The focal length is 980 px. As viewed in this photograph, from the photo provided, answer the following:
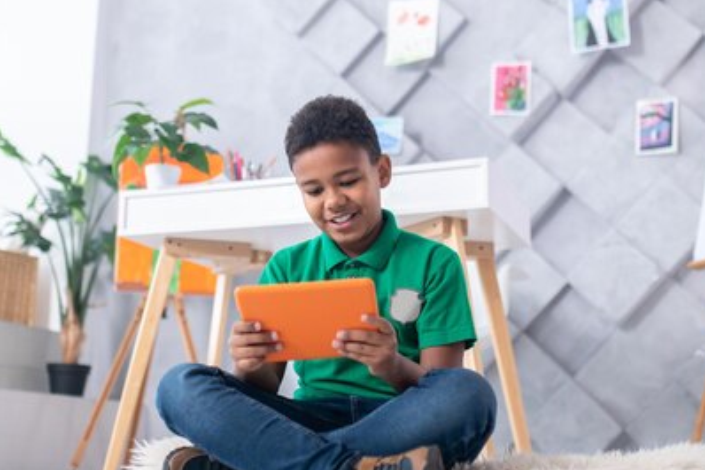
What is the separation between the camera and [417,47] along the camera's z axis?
2885 millimetres

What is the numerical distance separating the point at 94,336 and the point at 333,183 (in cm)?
191

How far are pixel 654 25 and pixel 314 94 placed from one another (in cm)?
100

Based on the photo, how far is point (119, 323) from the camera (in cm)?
306

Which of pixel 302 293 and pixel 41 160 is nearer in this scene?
pixel 302 293

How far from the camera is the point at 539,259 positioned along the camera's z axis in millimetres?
2679

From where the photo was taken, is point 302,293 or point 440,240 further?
point 440,240

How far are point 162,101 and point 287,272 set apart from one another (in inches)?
76.6

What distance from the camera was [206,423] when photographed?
119 cm

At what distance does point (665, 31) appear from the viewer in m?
2.67

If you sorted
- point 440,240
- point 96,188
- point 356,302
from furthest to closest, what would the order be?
point 96,188 > point 440,240 > point 356,302

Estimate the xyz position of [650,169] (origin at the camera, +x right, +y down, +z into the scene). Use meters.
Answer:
(0.80, -0.18, 2.63)

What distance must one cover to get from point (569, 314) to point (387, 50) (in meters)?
0.94

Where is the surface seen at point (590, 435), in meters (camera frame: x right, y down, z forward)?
(0.62, 0.52, 2.55)

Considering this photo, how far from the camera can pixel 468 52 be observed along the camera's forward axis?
112 inches

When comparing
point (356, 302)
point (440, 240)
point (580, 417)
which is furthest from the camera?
point (580, 417)

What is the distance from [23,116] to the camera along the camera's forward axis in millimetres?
3167

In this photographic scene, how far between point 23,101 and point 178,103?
497 millimetres

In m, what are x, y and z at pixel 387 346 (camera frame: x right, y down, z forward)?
(0.04, 0.13, 1.14)

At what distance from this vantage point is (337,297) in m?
1.11

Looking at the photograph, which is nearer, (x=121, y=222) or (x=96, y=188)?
(x=121, y=222)

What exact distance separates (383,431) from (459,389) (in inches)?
4.1

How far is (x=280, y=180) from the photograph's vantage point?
190 cm
